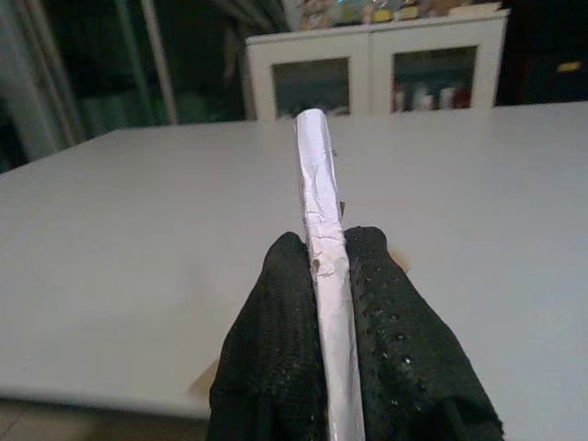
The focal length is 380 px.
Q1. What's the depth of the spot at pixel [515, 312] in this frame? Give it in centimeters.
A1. 21.9 centimeters

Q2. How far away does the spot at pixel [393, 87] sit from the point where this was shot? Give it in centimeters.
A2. 106.9 centimeters

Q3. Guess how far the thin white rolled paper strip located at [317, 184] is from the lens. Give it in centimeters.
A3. 10.4 centimeters

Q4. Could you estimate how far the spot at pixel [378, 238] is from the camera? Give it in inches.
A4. 3.5 inches

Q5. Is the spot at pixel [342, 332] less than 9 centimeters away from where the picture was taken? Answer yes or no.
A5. yes

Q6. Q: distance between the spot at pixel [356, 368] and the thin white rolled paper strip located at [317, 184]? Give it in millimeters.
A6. 52 millimeters

